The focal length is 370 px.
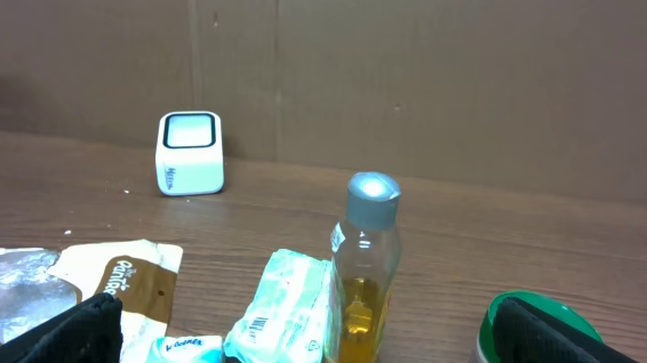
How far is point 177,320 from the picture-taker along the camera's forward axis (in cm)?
32.0

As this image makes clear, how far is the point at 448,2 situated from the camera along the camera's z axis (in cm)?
50.5

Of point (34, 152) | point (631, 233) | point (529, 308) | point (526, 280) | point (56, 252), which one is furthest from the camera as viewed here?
point (34, 152)

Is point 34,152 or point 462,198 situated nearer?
point 462,198

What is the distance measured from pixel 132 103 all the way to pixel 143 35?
12.3cm

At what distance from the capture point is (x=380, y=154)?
2.012ft

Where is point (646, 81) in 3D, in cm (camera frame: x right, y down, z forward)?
(43.8, -13.6, 50.6)

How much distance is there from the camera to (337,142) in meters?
0.617

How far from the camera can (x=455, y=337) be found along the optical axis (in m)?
0.322

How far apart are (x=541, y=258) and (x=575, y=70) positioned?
0.900 feet

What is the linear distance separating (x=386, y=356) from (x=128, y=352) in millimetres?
200

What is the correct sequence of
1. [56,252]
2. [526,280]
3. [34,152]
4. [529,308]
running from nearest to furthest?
[529,308] < [56,252] < [526,280] < [34,152]

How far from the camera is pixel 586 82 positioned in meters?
0.518

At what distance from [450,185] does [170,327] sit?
0.455 metres

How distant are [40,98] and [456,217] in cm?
76.6

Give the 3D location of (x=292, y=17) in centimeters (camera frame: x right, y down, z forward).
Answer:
(-4.7, -24.4, 54.8)

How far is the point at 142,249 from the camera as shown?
372 millimetres

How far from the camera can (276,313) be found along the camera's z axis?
30.0 cm

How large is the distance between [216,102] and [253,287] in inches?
14.60

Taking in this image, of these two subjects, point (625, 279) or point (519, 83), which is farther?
point (519, 83)

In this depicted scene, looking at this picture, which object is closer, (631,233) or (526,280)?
(526,280)

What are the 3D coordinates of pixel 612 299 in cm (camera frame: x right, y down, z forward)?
(29.1, 11.9, 37.7)

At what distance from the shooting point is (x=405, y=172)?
61.9cm
